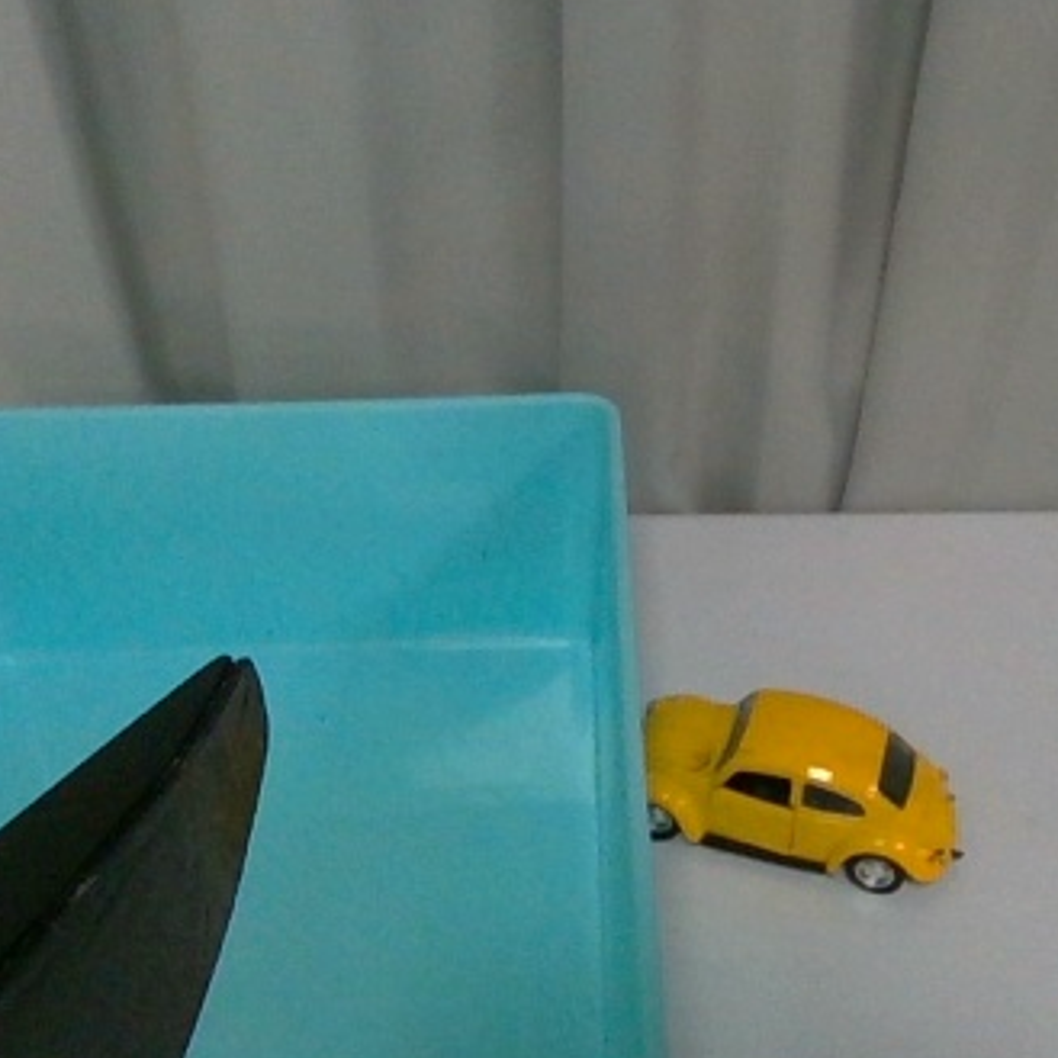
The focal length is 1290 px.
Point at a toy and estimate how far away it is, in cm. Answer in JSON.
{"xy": [792, 779], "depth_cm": 37.8}
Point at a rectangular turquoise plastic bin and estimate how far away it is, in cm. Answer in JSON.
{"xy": [435, 982], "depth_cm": 35.6}
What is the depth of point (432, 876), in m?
0.386
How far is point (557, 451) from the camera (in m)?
0.433
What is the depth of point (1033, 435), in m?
0.523
